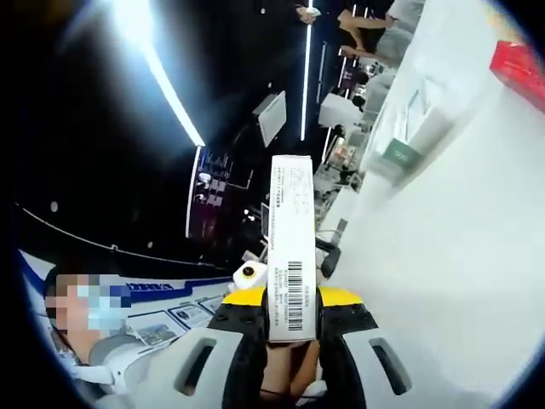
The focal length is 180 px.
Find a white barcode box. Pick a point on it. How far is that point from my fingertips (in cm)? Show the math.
Where the fingertips would meet: at (306, 280), depth ≈ 12.8 cm
White barcode box: at (292, 262), depth ≈ 10.5 cm
Ahead = object depth - fingertip depth = 10.5 - 12.8 = -2.3 cm
Right of the fingertips ≈ -1.0 cm
Down from the fingertips ≈ -2.2 cm
Total distance = sqrt(ahead^2 + right^2 + down^2) = sqrt((-2.3)^2 + (-1.0)^2 + (-2.2)^2) = 3.3 cm
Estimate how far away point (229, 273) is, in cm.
426.7
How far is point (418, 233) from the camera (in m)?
0.160
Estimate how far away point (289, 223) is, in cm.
11.4
